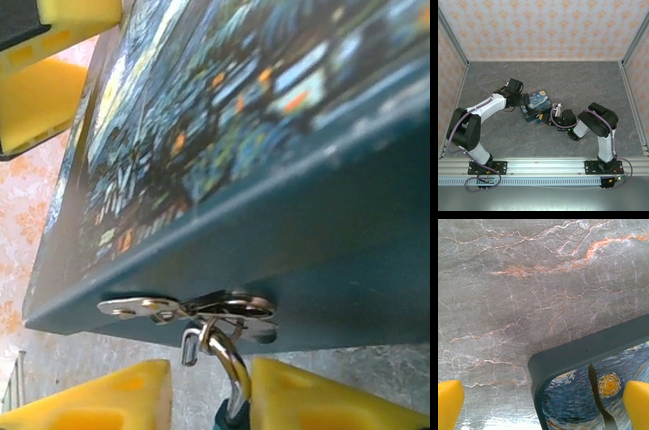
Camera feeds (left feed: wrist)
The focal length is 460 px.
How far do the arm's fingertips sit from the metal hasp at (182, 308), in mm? 22 mm
